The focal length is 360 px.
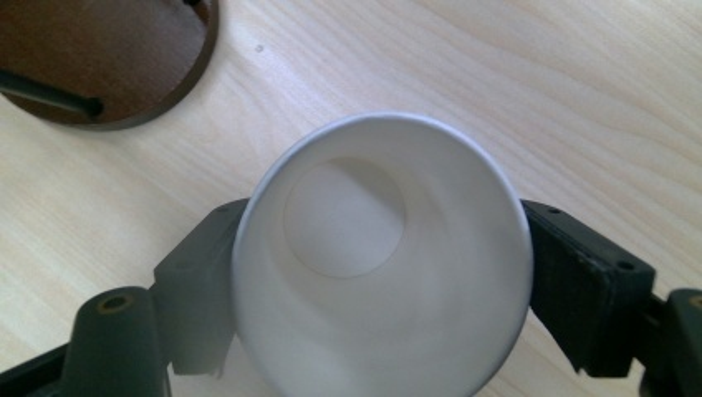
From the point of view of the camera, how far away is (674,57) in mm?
166

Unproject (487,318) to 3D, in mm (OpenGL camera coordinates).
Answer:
(33, -29, -86)

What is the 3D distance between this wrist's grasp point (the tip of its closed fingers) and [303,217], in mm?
54

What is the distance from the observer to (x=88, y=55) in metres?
0.15

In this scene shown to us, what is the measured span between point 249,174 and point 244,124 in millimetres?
23

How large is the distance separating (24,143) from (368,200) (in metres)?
0.16

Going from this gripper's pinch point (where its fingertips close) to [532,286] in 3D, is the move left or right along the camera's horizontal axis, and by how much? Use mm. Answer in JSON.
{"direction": "right", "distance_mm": 34}

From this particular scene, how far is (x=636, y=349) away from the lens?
0.212 feet

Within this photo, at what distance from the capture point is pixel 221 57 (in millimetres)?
165

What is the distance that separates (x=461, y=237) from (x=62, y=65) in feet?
0.58

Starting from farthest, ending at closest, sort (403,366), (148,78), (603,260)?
(148,78)
(403,366)
(603,260)

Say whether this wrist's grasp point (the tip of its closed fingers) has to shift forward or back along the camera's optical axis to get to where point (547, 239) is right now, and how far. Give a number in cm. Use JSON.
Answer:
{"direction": "back", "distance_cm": 3.4}

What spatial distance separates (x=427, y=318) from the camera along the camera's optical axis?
9.8 cm

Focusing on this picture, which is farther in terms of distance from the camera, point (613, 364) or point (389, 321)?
point (389, 321)

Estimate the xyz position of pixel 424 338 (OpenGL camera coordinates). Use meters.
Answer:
(0.019, -0.037, -0.094)

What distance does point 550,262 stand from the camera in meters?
0.08

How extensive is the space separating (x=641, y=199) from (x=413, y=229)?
0.11 meters

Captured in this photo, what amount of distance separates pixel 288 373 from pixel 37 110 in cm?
16.2

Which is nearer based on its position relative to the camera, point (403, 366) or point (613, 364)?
point (613, 364)

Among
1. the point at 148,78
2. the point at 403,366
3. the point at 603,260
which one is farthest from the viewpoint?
the point at 148,78

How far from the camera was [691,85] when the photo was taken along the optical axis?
166 millimetres

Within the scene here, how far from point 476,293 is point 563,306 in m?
0.02

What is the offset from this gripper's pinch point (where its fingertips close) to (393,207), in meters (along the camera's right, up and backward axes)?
(0.010, 0.002, -0.044)

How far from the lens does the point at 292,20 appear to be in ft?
0.54

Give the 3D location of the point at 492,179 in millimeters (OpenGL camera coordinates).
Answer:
(32, 4, -81)

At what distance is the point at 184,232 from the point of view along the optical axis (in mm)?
163

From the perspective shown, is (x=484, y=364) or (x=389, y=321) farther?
(x=389, y=321)
